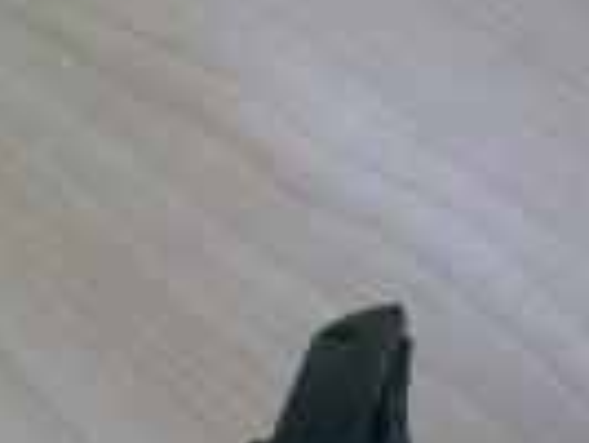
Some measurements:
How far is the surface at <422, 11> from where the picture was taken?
~249 mm.
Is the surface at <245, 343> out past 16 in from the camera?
No.
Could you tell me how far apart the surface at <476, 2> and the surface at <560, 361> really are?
~100 mm.
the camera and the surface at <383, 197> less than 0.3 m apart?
Yes.
